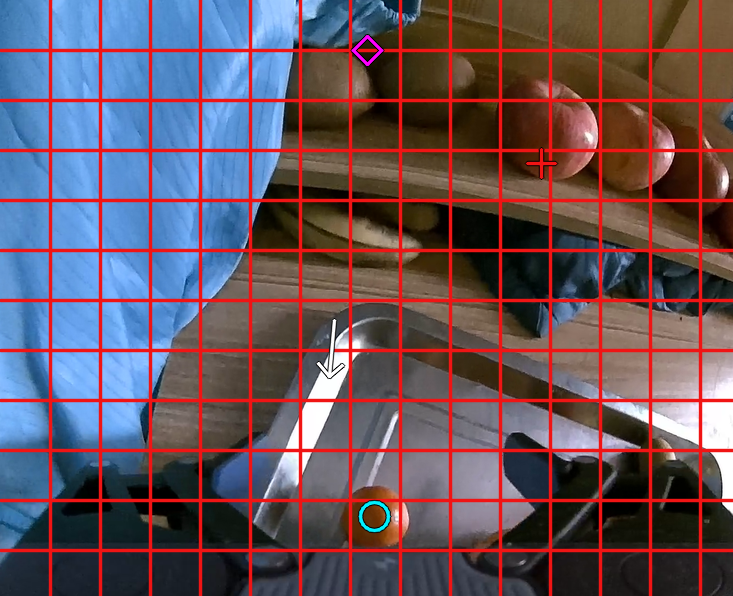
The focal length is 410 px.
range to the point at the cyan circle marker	15.5 centimetres
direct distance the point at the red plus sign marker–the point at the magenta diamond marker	12.6 centimetres
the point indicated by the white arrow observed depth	20.6 centimetres
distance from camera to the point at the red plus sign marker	21.1 centimetres
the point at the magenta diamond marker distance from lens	22.0 centimetres
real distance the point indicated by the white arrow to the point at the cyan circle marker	7.6 centimetres
